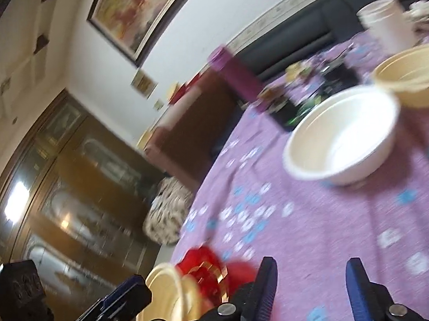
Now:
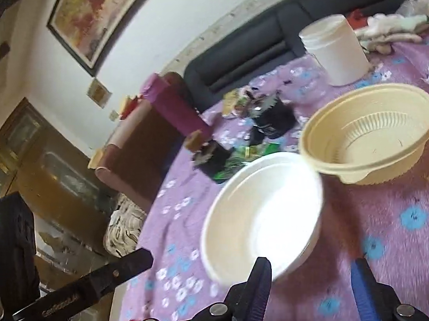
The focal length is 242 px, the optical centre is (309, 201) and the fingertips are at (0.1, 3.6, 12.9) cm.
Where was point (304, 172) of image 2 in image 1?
[379, 98]
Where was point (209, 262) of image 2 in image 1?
[295, 166]
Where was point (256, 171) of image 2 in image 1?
[333, 105]
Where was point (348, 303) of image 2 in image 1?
[423, 190]
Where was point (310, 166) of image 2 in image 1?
[385, 91]
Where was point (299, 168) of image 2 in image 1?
[374, 96]
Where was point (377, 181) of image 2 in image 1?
out of view
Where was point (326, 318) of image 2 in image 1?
[405, 206]
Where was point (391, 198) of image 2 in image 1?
out of view
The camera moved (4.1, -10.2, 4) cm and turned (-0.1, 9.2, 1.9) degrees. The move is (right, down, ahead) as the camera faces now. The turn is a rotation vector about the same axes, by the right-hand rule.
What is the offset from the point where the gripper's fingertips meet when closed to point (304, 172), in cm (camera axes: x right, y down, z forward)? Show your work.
Same point in image 1: (379, 98)
Lens distortion: too large to triangulate
Estimated depth ≈ 23.1 cm
Right of the camera = (x − centre x) × depth ÷ focal length = (304 − 309) × 23.1 ÷ 242 = -0.5 cm
Down from the camera = (y − centre y) × depth ÷ focal length = (172 − 201) × 23.1 ÷ 242 = -2.8 cm
From the fingertips = (right, down, depth) − fingertips = (-0.5, -2.8, 23.1) − (0.1, 3.6, 12.9) = (-0.6, -6.4, 10.2) cm
Is that point where the fingertips would close? no
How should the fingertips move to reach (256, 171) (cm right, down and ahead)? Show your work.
Same point in image 1: (333, 105)
Lens distortion: too large to triangulate
Estimated depth ≈ 28.0 cm
Right of the camera = (x − centre x) × depth ÷ focal length = (256 − 309) × 28.0 ÷ 242 = -6.1 cm
Down from the camera = (y − centre y) × depth ÷ focal length = (171 − 201) × 28.0 ÷ 242 = -3.5 cm
From the fingertips = (right, down, depth) − fingertips = (-6.1, -3.5, 28.0) − (0.1, 3.6, 12.9) = (-6.2, -7.1, 15.1) cm
Is that point where the fingertips would close? no
